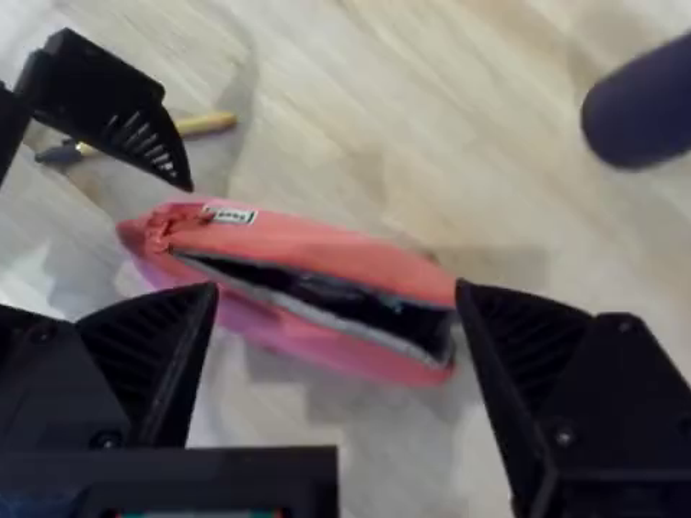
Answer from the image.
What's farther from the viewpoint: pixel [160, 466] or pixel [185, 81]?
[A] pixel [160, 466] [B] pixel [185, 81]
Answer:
[B] pixel [185, 81]
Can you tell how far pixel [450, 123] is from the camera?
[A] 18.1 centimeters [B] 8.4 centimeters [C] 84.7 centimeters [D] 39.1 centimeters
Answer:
[D] 39.1 centimeters
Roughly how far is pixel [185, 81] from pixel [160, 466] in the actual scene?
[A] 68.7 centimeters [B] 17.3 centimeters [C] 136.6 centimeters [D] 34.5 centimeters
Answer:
[D] 34.5 centimeters
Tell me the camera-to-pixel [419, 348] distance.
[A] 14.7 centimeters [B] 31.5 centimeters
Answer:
[B] 31.5 centimeters
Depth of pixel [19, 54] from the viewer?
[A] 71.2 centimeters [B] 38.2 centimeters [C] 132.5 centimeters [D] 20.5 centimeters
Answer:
[B] 38.2 centimeters
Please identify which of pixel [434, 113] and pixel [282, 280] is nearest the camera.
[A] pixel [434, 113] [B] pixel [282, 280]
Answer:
[B] pixel [282, 280]
